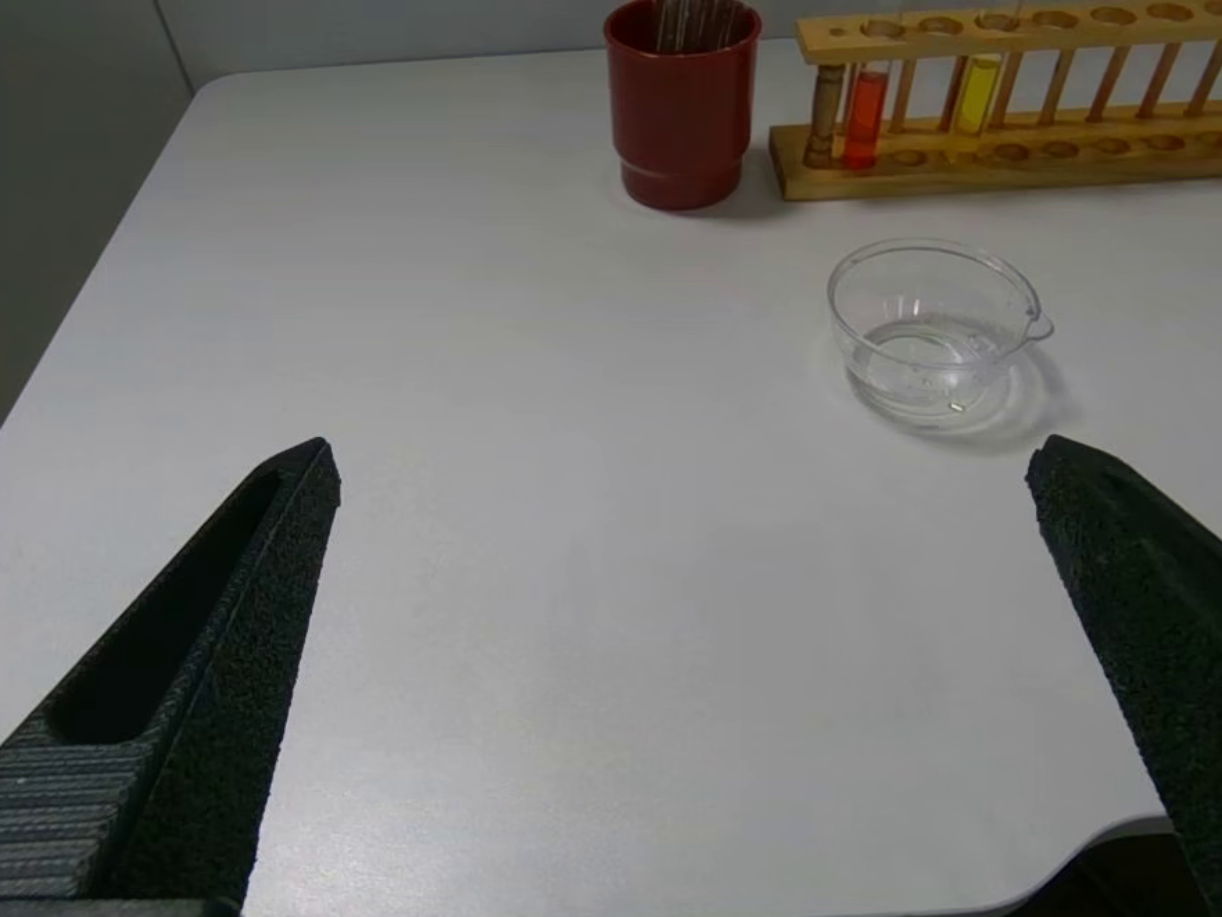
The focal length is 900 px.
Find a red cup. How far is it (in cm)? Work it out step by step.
Location: (680, 95)
Endpoints: (611, 102), (751, 109)
Size in the image = √((751 − 611)² + (109 − 102)²) = 140 px
True size ≈ 7.5 cm
Distance = focal length × true size / size in the image = 900 × 7.5 / 140 = 48.2 cm
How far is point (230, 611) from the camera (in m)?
0.09
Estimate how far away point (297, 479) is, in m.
0.11
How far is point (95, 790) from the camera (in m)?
0.07
